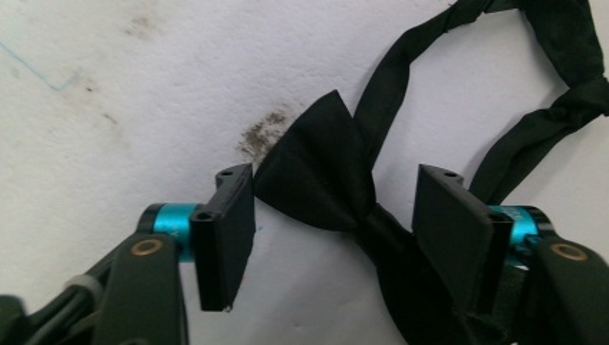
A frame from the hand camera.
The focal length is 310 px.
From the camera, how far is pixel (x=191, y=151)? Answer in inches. Approximately 4.8 inches.
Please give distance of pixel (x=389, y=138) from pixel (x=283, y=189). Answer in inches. It's about 2.0 inches.
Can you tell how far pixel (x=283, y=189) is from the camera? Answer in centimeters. Depth: 9.8 centimeters.
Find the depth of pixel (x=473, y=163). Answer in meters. 0.121 meters or so.
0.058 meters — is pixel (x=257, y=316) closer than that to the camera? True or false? false
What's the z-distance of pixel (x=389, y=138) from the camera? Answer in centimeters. The camera is 12.2 centimeters from pixel (x=389, y=138).
